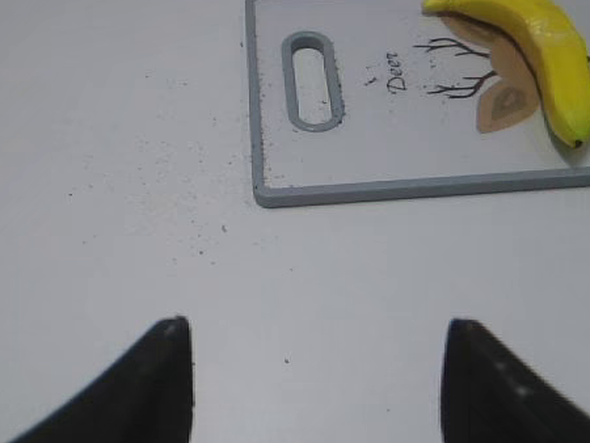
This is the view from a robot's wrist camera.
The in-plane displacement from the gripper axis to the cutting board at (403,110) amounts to 6.7 cm to the right and 3.3 cm down.
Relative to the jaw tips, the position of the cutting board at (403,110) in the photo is higher.
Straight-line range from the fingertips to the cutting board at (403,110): 36.9 cm.
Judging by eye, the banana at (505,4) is 48.8 cm from the camera.
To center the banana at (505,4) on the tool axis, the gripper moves 14.6 cm to the right and 3.8 cm up.
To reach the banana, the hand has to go right.
